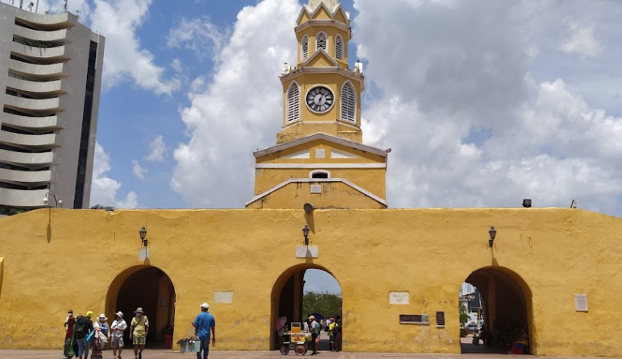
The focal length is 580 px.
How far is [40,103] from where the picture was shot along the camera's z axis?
205 ft

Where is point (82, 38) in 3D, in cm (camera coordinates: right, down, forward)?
(-2603, -1612, 6680)

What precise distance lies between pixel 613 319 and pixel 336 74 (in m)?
18.4

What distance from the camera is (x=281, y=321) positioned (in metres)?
18.8

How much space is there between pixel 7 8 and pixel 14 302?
54808mm

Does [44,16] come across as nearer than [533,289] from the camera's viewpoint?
No

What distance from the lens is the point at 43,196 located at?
59063 millimetres

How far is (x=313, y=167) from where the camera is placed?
28690 mm

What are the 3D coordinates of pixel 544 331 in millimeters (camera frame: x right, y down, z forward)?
(7103, 4623, 17577)

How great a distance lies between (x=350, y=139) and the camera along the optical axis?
97.6 ft

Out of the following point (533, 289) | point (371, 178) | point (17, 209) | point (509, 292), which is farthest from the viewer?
point (17, 209)

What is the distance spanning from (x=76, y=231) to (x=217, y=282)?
5108 mm

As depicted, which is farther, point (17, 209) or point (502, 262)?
point (17, 209)

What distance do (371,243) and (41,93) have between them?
55.6 m

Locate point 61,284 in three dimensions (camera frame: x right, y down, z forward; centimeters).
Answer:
(-809, 341, 1903)

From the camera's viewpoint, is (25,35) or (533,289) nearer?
(533,289)

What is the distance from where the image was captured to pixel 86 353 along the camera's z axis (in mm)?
14282

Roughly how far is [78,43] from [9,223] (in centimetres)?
5183

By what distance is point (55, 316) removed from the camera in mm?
18824

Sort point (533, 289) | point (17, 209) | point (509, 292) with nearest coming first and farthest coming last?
point (533, 289), point (509, 292), point (17, 209)

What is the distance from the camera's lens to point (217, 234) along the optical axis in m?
19.0

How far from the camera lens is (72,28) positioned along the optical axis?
66440mm

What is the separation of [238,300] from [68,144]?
169 ft
